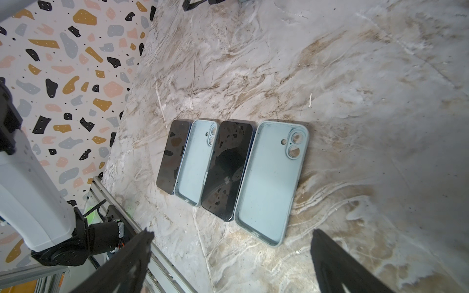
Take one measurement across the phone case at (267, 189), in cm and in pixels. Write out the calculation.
Actual size ≈ 15.3 cm
Opposite edges: (256, 236), (284, 123)
Size in pixels = √((284 − 256)² + (236 − 123)²) = 116 px
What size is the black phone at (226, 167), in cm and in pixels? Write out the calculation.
Actual size ≈ 14.5 cm
Opposite edges: (215, 214), (238, 122)
Size in pixels = √((238 − 215)² + (214 − 122)²) = 95 px
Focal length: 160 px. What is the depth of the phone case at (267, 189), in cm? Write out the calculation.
Distance = focal length × actual size ÷ size in pixels = 160 × 15.3 ÷ 116 = 21.1 cm
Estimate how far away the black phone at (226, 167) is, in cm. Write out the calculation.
Distance = focal length × actual size ÷ size in pixels = 160 × 14.5 ÷ 95 = 24.4 cm
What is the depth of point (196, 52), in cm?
40.5
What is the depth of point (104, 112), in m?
0.605
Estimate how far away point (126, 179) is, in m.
0.468
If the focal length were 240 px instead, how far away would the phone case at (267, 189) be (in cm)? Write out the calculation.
Distance = focal length × actual size ÷ size in pixels = 240 × 15.3 ÷ 116 = 31.7 cm
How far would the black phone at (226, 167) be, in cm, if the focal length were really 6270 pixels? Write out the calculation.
Distance = focal length × actual size ÷ size in pixels = 6270 × 14.5 ÷ 95 = 957.0 cm
